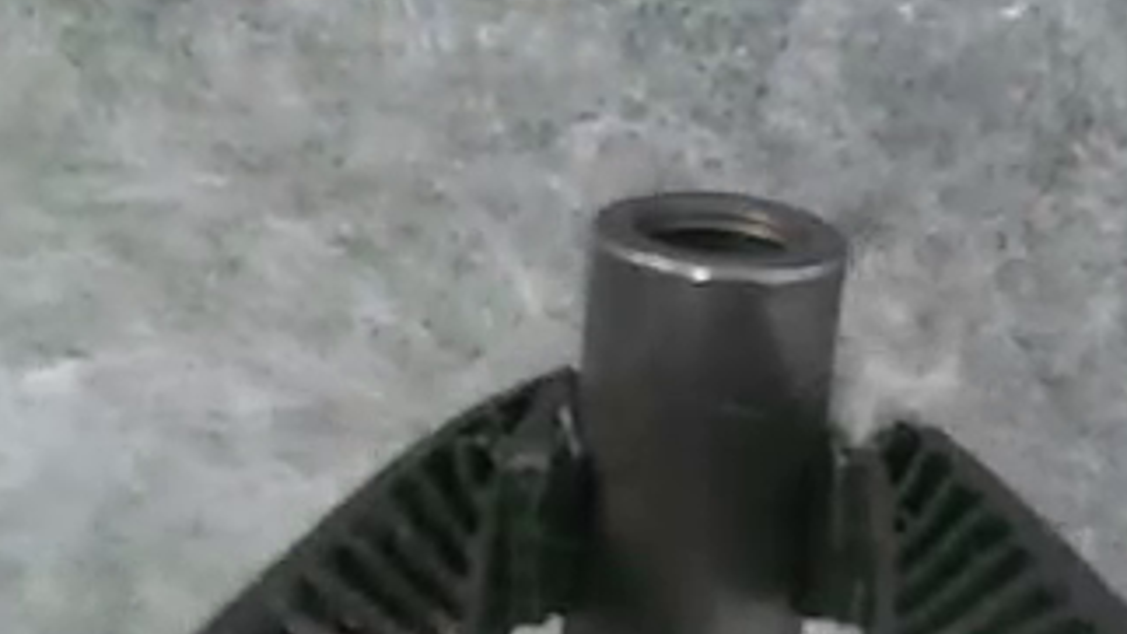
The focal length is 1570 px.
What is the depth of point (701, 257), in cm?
11.5
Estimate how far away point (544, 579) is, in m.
0.117
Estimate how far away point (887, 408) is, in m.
0.145
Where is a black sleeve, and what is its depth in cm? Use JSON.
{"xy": [712, 380], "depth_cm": 11.6}
